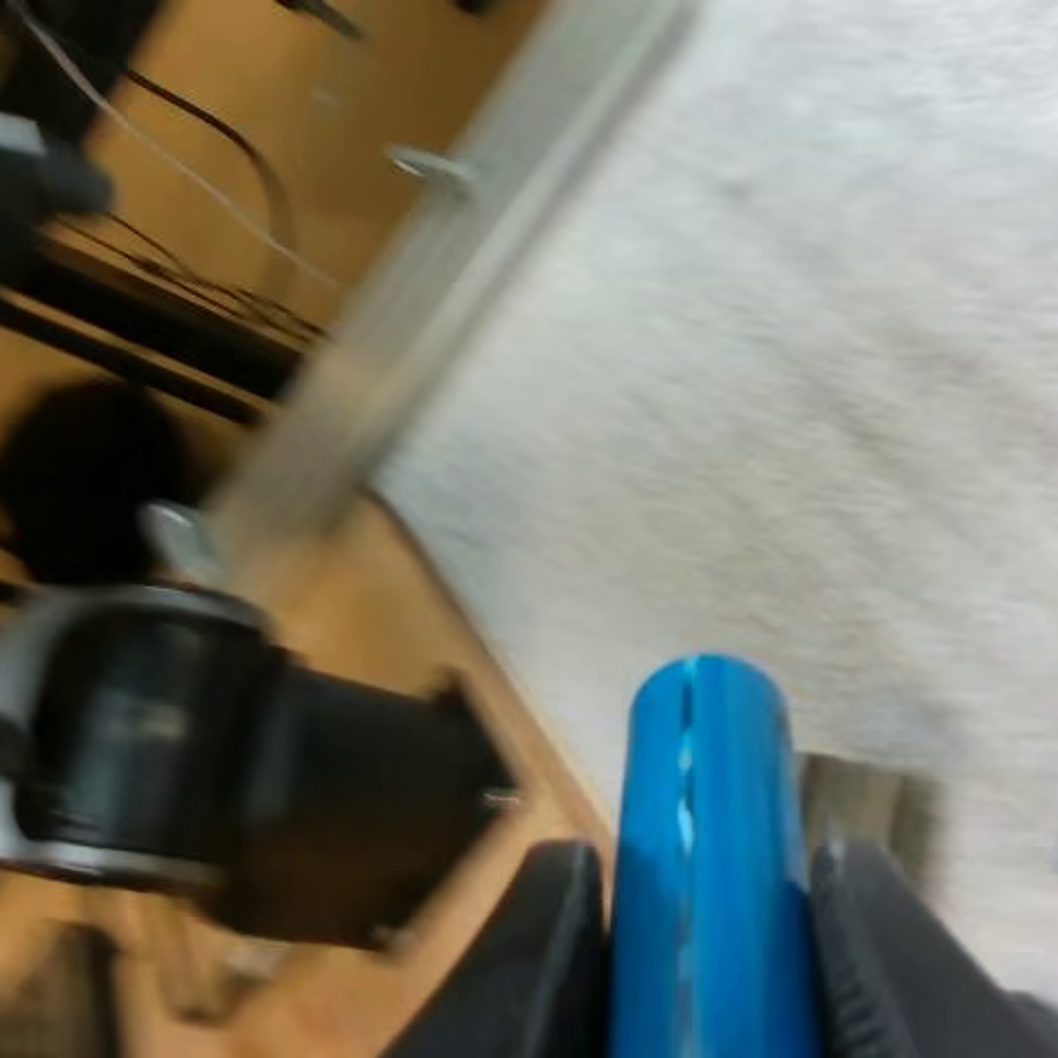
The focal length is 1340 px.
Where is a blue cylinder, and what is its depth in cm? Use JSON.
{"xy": [713, 935], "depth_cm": 10.1}
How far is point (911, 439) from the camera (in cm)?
43.1
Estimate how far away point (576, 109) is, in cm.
60.6
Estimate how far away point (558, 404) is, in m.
0.560
